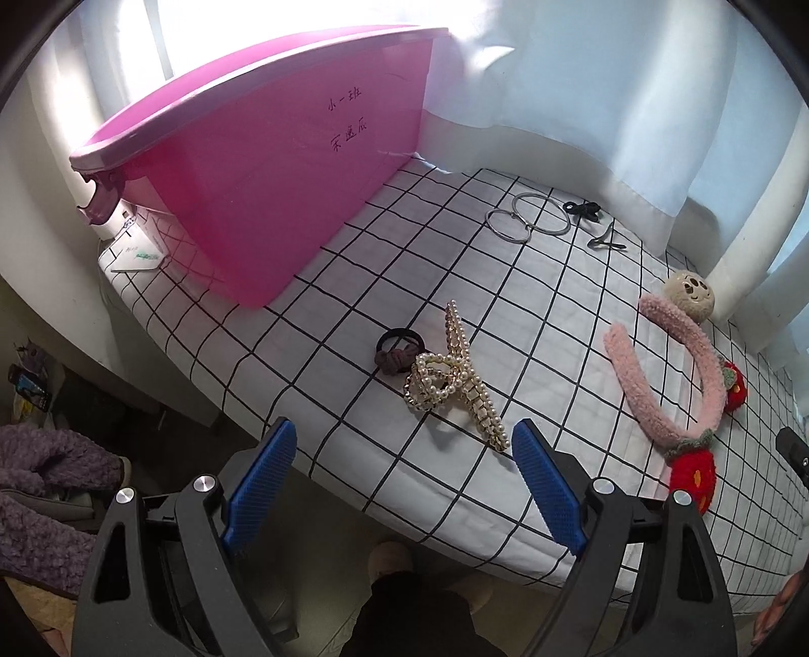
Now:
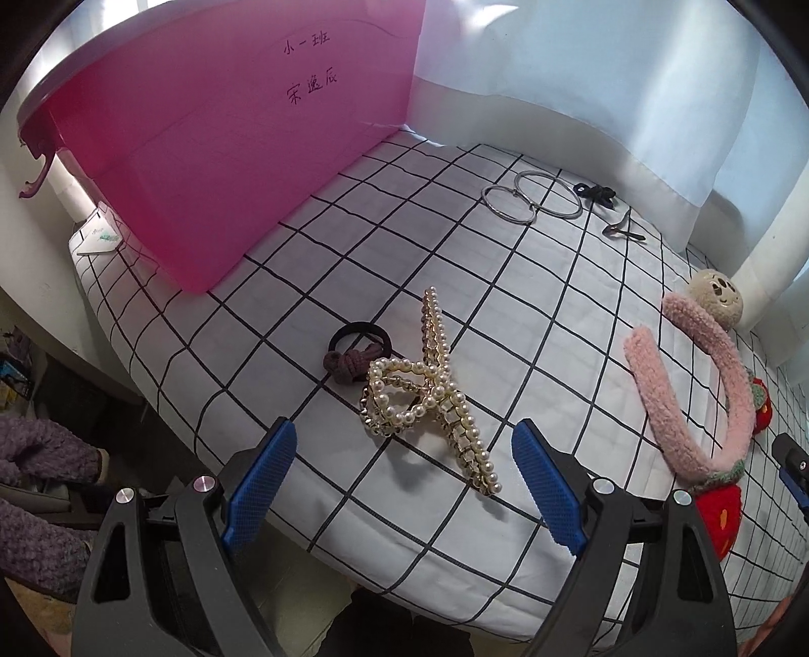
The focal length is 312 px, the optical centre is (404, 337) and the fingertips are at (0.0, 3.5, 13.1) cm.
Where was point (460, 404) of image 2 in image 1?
[479, 383]
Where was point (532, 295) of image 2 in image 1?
[528, 302]
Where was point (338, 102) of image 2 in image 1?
[366, 144]
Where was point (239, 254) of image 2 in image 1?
[290, 275]
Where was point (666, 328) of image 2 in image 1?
[641, 323]
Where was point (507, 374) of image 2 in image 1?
[511, 363]
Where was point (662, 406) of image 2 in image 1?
[634, 385]
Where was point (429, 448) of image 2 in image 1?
[456, 419]
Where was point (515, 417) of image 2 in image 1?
[518, 396]
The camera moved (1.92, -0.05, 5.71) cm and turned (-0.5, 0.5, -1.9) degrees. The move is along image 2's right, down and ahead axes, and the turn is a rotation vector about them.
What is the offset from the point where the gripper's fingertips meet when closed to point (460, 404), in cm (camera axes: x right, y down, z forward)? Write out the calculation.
Match in image 1: (479, 383)
Lens distortion: small
Without the rotation = (479, 383) rotated by (0.5, -0.5, 1.9) degrees = (475, 383)
Parallax in y = 383 - 404 = -21 px
Pixels from centre = 383 - 337 = 46 px
Depth = (focal length * move down - pixels from centre * move ahead) / parallax = (312 * (-0.05) - 46 * 5.71) / (-21) = (-15.6 - 262.66) / (-21) = -278.26 / (-21) = 13.3 cm
Right of the camera = (x - centre x) * depth / focal length = (460 - 404) * 13.3 / 312 = 2.4 cm
Down from the camera = (y - centre y) * depth / focal length = (404 - 337) * 13.3 / 312 = 2.9 cm
From the fingertips = (right, down, depth) - fingertips = (2.4, 2.9, 13.3) - (0.0, 3.5, 13.1) = (2.4, -0.6, 0.2) cm
Would the fingertips close on that exact spot? maybe
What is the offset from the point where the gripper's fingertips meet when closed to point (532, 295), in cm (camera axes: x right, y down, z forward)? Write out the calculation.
Match in image 1: (528, 302)
Lens distortion: small
Without the rotation = (528, 302) rotated by (0.5, -0.5, 1.9) degrees = (526, 303)
Parallax in y = 303 - 295 = 8 px, too small to triangulate
Estimated depth ≈ 19.6 cm
Right of the camera ≈ 8.6 cm
Down from the camera ≈ -2.8 cm
From the fingertips = (right, down, depth) - fingertips = (8.6, -2.8, 19.6) - (0.0, 3.5, 13.1) = (8.6, -6.3, 6.5) cm
Would the fingertips close on that exact spot? no
